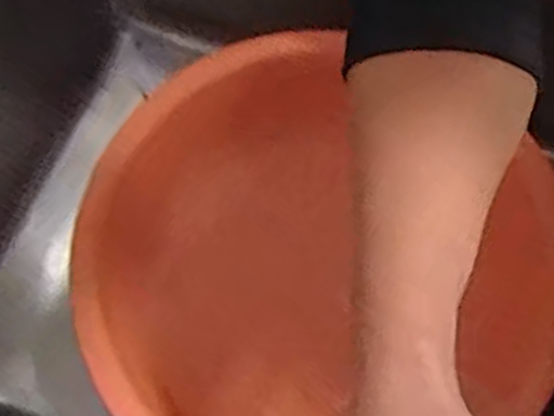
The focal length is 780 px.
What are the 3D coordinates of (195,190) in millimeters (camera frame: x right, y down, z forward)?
(-66, -15, 635)

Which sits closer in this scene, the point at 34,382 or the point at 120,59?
the point at 34,382

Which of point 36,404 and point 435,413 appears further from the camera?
point 36,404

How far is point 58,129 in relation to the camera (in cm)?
75.2

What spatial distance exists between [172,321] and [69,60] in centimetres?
26.6

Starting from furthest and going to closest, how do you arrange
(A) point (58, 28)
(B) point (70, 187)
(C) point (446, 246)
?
(B) point (70, 187), (A) point (58, 28), (C) point (446, 246)

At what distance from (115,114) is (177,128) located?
0.194m

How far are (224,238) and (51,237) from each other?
0.191 meters

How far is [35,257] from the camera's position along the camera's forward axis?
0.729m

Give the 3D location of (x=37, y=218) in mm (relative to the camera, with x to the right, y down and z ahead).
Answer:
(-219, 9, 724)

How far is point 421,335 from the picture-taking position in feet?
1.037

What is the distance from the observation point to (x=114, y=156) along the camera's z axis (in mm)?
601

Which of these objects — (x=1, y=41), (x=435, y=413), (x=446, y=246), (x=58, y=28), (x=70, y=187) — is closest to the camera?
(x=435, y=413)

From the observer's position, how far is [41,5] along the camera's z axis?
0.642 metres

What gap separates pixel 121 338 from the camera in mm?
607

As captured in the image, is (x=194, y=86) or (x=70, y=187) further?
(x=70, y=187)

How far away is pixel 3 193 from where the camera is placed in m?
0.717

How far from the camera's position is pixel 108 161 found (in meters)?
0.598

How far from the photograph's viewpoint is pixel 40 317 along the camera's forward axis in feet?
2.405

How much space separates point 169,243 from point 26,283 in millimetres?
176

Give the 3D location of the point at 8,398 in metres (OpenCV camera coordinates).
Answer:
(-0.224, 0.158, 0.673)

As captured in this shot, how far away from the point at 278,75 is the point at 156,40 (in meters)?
0.218

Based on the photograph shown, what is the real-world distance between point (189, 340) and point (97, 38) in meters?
0.308
